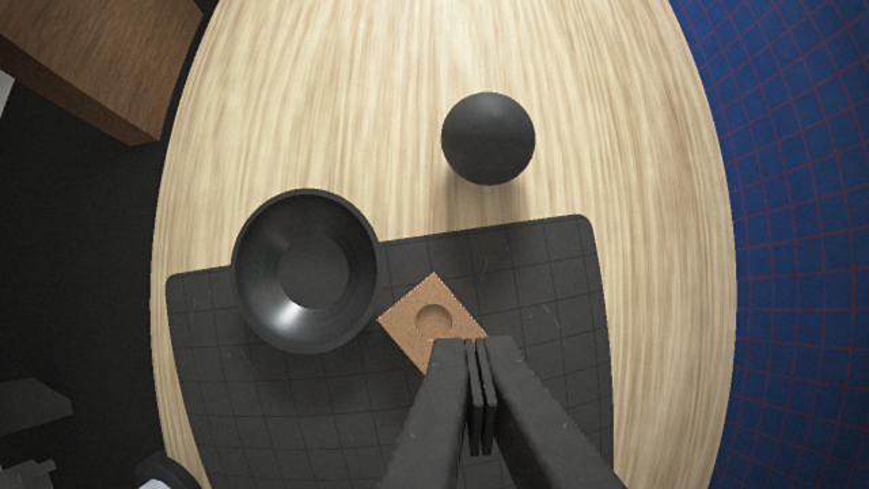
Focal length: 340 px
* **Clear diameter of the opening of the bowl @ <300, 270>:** 10.3 cm
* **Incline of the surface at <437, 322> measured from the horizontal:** 0 deg
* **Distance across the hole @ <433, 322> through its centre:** 2.3 cm
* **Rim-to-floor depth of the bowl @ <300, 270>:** 2.6 cm
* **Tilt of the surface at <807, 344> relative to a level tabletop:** 90 deg
